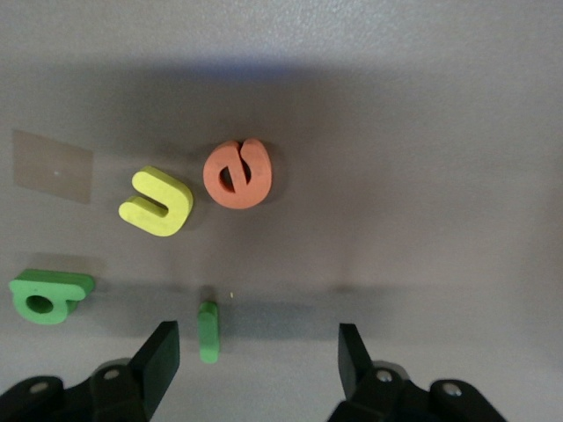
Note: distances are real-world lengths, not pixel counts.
**How long would a straight line from pixel (47, 191) to pixel (249, 259) be? Roughly is fine.**
3 inches

**Checking: how far is pixel (328, 210) from pixel (151, 389)? Roughly is fine.**
4 inches

**Relative to the camera, is pixel (151, 389) farther off than pixel (242, 232)? Answer yes or no.**
no

**Could you estimate how far pixel (62, 157) is from the camera? Roughly is fine.**
5 inches

**I want to know how far pixel (47, 191) is from the camera. Roughly is fine.**
5 inches

**Report the depth value at pixel (328, 210). Roughly is fine.**
6 inches

